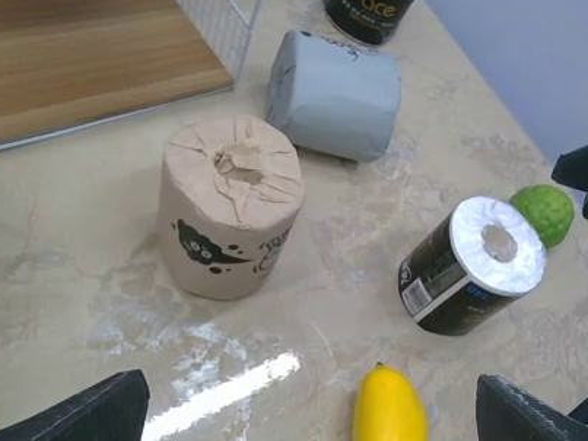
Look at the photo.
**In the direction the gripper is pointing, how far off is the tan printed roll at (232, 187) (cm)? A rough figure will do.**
25 cm in the pointing direction.

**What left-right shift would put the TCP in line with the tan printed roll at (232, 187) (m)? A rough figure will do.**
Estimate: 0.07 m to the left.

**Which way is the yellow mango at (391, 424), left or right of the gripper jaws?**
Right, judging by the image.

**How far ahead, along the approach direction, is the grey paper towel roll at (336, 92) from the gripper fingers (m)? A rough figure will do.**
About 0.41 m along the axis.

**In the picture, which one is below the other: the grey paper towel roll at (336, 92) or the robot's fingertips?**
In the picture, the robot's fingertips are below the grey paper towel roll at (336, 92).

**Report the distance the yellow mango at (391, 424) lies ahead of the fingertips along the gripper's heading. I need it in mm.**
Approx. 138 mm.

